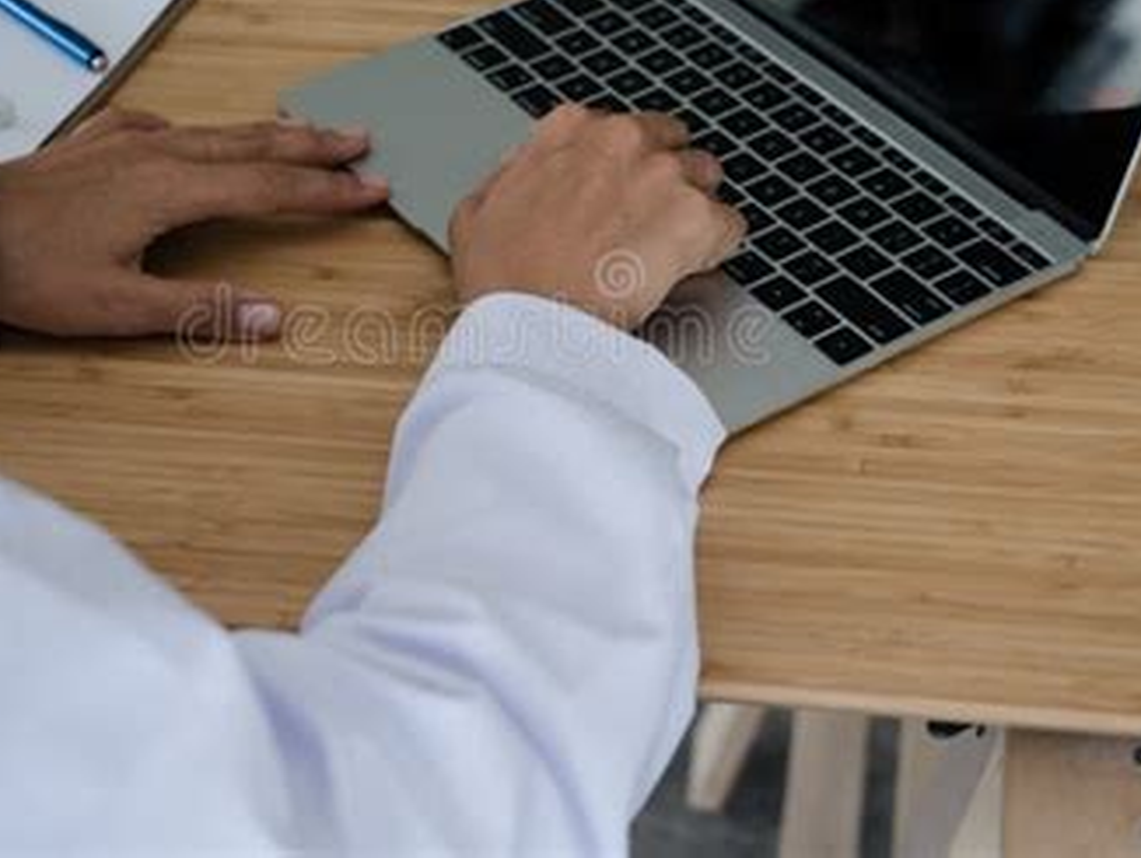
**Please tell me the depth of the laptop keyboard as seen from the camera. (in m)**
About 1.41 m

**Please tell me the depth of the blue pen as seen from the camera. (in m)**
About 1.54 m

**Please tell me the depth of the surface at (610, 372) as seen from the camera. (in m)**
About 1.27 m

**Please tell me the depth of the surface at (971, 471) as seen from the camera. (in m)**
About 1.28 m

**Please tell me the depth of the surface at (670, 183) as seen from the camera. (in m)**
About 1.34 m

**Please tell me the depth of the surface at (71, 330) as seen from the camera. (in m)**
About 1.36 m

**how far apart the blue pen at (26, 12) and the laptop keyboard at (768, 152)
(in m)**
About 0.37 m

